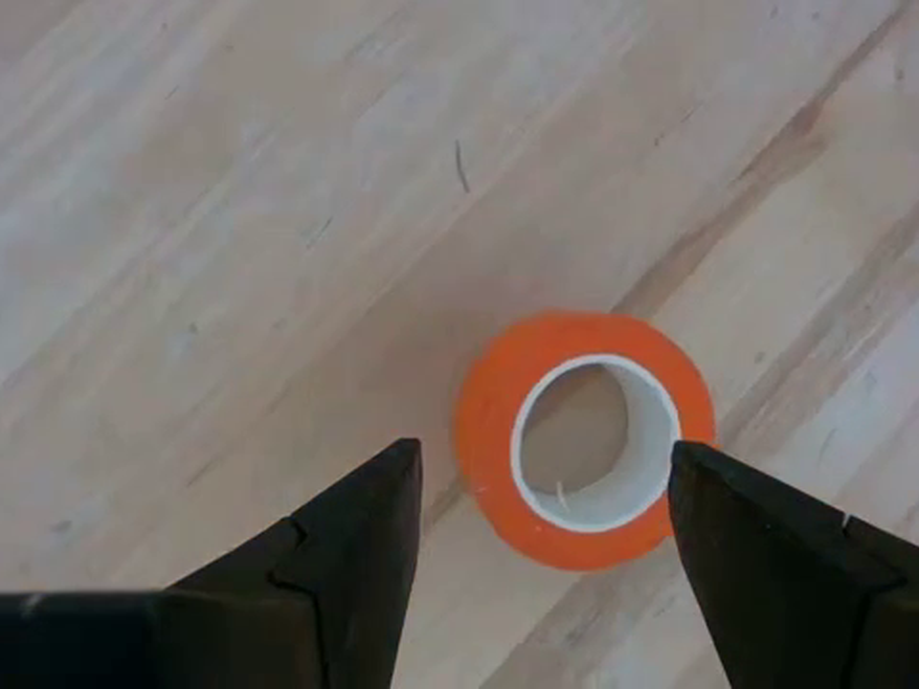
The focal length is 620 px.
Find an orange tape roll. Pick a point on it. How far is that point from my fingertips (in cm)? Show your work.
Where the fingertips would meet: at (541, 459), depth: about 11.0 cm
Orange tape roll: at (586, 529), depth: about 15.0 cm
Forward = object depth - fingertip depth = 15.0 - 11.0 = 4.0 cm
Right of the fingertips: about 1.5 cm
Down from the fingertips: about 2.4 cm
Distance = sqrt(forward^2 + right^2 + down^2) = sqrt(4.0^2 + 1.5^2 + 2.4^2) = 4.9 cm
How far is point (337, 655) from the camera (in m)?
0.066
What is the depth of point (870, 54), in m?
0.184
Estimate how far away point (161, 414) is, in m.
0.150
